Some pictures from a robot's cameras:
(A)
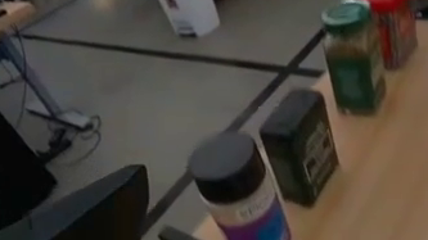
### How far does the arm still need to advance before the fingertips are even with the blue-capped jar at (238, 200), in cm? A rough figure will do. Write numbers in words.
twelve centimetres

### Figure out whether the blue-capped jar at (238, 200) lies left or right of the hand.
left

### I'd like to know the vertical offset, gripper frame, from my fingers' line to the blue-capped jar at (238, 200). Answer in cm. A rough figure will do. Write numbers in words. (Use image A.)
down: eight centimetres

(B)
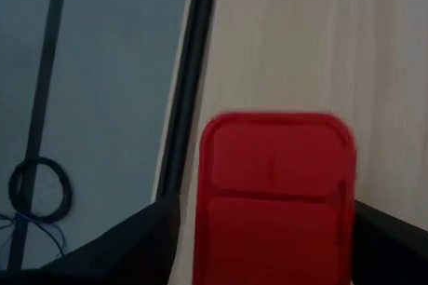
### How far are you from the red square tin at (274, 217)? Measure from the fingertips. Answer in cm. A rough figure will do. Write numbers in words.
three centimetres

